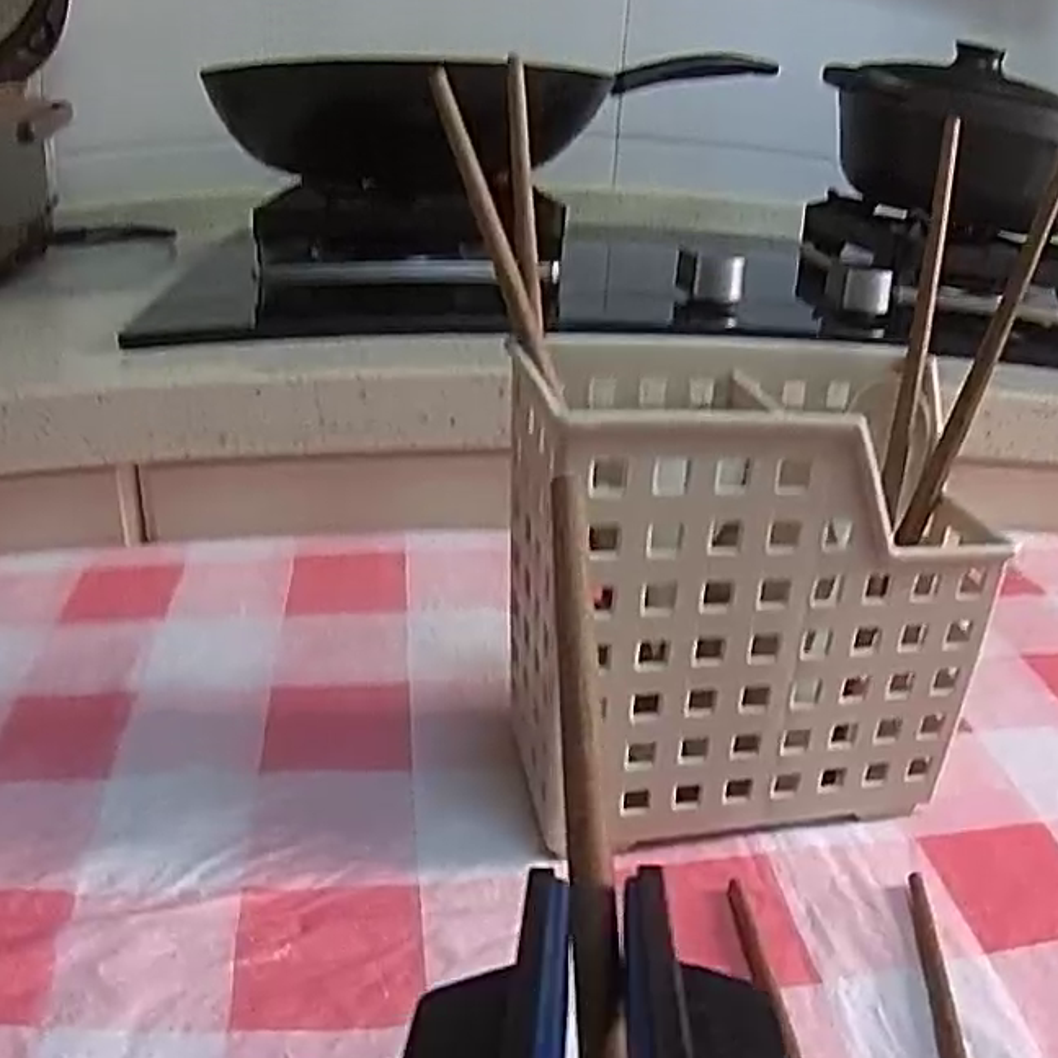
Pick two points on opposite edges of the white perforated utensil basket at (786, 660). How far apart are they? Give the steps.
True span ≈ 16.3 cm
Edge pixels: (760, 343), (760, 826)
Apparent span = 826 - 343 = 483 px
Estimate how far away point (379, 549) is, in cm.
50.6
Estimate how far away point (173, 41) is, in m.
0.815
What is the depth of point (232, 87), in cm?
57.1
